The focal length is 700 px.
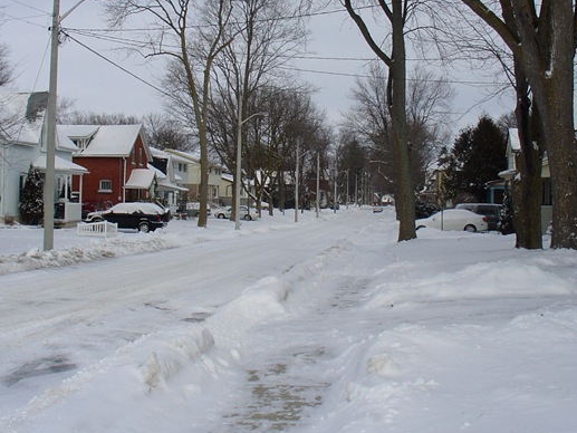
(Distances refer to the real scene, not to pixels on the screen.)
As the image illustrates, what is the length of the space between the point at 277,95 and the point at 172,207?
948 inches

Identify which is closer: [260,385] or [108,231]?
[260,385]

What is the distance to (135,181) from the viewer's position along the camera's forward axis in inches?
2321

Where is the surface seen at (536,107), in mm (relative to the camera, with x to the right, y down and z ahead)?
(5920, -2604, 16712)

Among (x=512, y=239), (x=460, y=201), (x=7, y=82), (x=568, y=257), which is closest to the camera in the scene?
(x=568, y=257)

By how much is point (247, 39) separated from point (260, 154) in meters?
19.1

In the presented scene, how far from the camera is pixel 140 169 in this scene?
200 ft

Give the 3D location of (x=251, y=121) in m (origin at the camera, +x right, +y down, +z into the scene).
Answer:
(-3.05, -7.90, 57.53)

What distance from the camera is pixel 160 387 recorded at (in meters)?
6.26

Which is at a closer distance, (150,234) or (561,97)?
(561,97)

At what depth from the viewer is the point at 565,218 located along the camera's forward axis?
13202 millimetres

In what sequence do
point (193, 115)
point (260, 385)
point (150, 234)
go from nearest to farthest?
point (260, 385) → point (150, 234) → point (193, 115)

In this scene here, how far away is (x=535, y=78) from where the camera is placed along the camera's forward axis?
526 inches

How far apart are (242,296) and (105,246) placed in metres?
11.8

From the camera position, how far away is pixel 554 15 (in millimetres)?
13083

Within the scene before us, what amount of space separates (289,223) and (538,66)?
43.3m

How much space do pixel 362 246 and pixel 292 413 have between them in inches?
877

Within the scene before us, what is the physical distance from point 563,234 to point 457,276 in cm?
259

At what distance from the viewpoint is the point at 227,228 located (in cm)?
4139

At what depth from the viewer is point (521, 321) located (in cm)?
766

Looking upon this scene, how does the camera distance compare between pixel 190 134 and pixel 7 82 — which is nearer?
pixel 7 82

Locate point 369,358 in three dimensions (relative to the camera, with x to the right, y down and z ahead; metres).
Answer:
(0.76, 1.33, 6.66)

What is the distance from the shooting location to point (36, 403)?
5.57 meters
